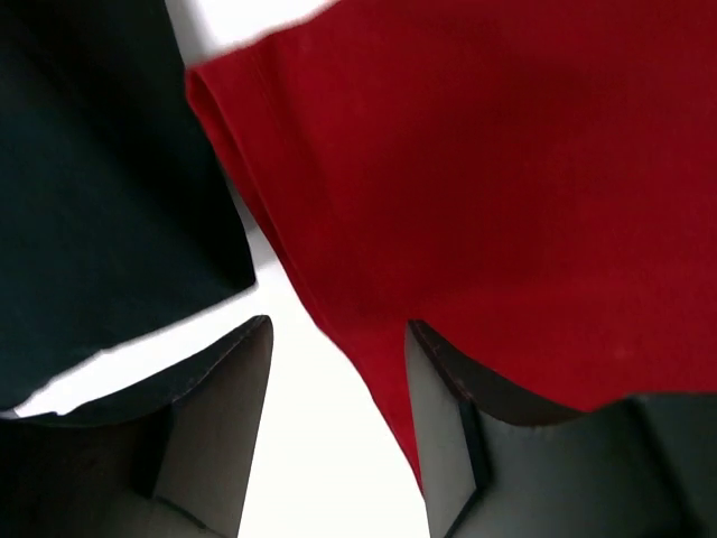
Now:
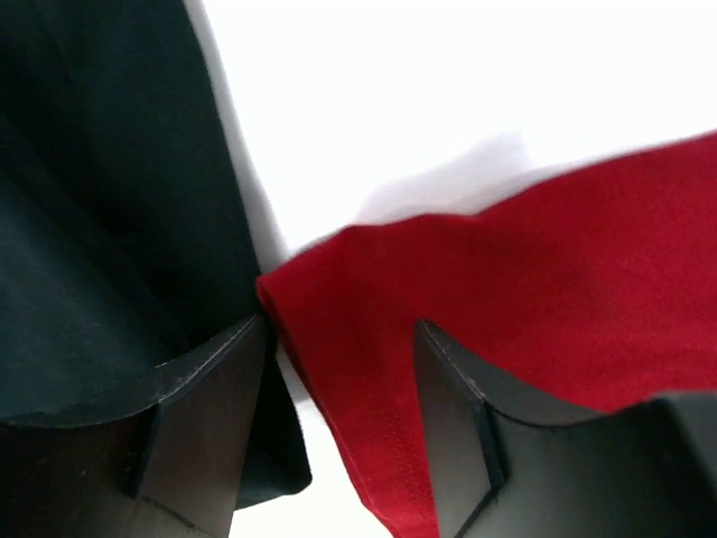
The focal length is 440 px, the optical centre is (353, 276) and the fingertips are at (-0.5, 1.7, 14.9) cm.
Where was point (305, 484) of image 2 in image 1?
[248, 284]
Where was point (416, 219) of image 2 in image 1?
[341, 5]
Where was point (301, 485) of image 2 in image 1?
[245, 284]
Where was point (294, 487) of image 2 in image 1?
[237, 285]
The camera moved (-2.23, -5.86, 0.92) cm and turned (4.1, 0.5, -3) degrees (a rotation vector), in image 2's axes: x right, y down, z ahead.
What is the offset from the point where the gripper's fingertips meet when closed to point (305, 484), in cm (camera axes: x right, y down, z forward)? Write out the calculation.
In image 1: (248, 284)
Lens distortion: small
With the camera's turn undone = (248, 284) rotated by (-4.1, -0.5, 3) degrees = (242, 310)
Disparity in y = 310 − 484 = -174 px
Pixels from centre = 310 − 276 = 34 px
Depth = (focal length × move down − pixels from centre × move ahead) ÷ disparity = (440 × (-5.86) − 34 × 0.92) ÷ (-174) = (-2578.4 − 31.28) ÷ (-174) = -2609.68 ÷ (-174) = 15.0 cm
Right of the camera = (x − centre x) × depth ÷ focal length = (305 − 353) × 15.0 ÷ 440 = -1.6 cm
Down from the camera = (y − centre y) × depth ÷ focal length = (484 − 276) × 15.0 ÷ 440 = 7.1 cm
Offset = (right, down, depth) − fingertips = (-1.6, 7.1, 15.0) − (-0.5, 1.7, 14.9) = (-1.1, 5.4, 0.1) cm
Between the fingers? no
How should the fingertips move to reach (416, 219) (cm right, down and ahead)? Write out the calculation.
In image 1: (341, 5)
Lens distortion: small
With the camera's turn undone = (341, 5) rotated by (-4.1, -0.5, 3) degrees = (351, 46)
Disparity in y = 46 − 219 = -173 px
Pixels from centre = 46 − 276 = -230 px
Depth = (focal length × move down − pixels from centre × move ahead) ÷ disparity = (440 × (-5.86) − (-230) × 0.92) ÷ (-173) = (-2578.4 − (-211.6)) ÷ (-173) = -2366.8 ÷ (-173) = 13.7 cm
Right of the camera = (x − centre x) × depth ÷ focal length = (416 − 353) × 13.7 ÷ 440 = 2.0 cm
Down from the camera = (y − centre y) × depth ÷ focal length = (219 − 276) × 13.7 ÷ 440 = -1.8 cm
Offset = (right, down, depth) − fingertips = (2.0, -1.8, 13.7) − (-0.5, 1.7, 14.9) = (2.5, -3.5, -1.2) cm
Between the fingers? no
